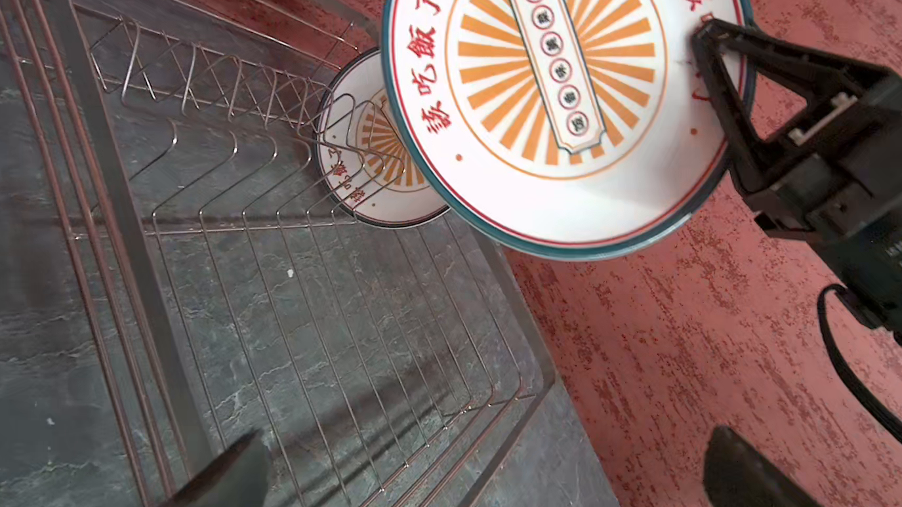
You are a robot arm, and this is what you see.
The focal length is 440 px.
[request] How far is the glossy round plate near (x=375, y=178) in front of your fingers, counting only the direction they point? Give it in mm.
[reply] ~338 mm
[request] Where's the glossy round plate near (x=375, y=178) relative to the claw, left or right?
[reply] left
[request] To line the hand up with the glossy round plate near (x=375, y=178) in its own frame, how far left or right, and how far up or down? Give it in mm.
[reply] left by 109 mm, down by 91 mm
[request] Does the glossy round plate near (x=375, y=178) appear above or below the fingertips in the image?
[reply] above
